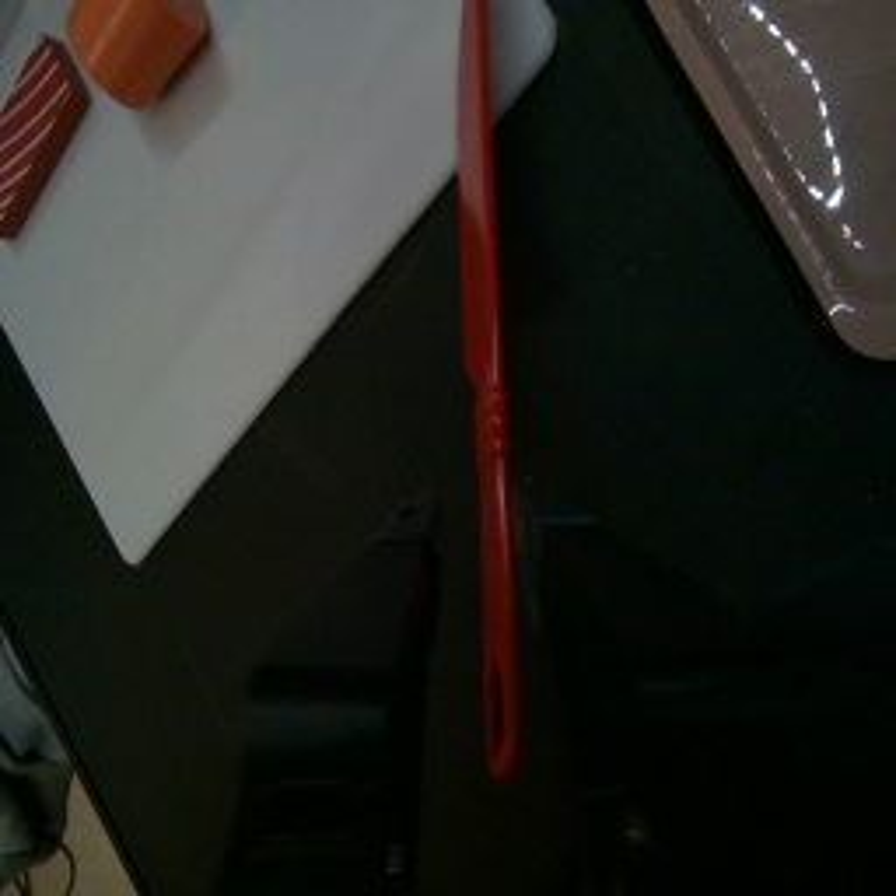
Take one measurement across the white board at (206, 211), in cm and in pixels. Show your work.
Real size ≈ 14.2 cm
Opposite edges: (87, 115), (335, 315)
Size in the image = √((335 - 87)² + (315 - 115)²) = 319 px
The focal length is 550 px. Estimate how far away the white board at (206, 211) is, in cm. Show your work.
Distance = focal length × real size / size in the image = 550 × 14.2 / 319 = 24.5 cm
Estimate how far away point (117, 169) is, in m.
0.244
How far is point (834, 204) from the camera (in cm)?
16.1
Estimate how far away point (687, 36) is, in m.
0.167
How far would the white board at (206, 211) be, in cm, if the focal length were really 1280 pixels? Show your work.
Distance = focal length × real size / size in the image = 1280 × 14.2 / 319 = 57.0 cm
